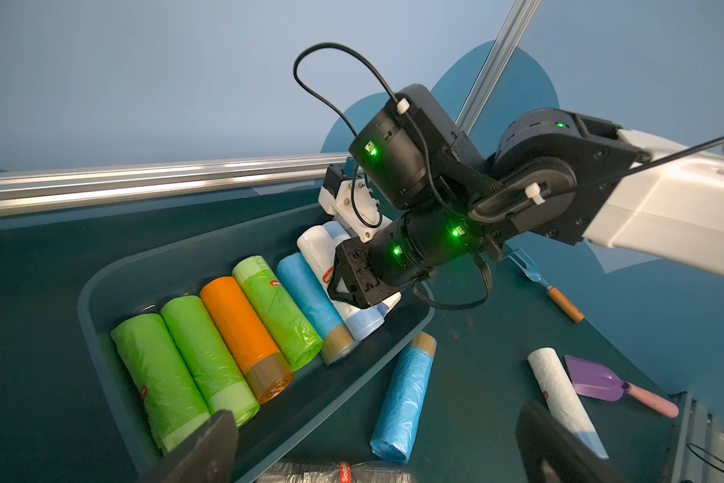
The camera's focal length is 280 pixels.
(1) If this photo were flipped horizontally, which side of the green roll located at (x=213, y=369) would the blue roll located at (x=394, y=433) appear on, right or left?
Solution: Left
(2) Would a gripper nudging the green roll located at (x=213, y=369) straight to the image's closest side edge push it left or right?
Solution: Left
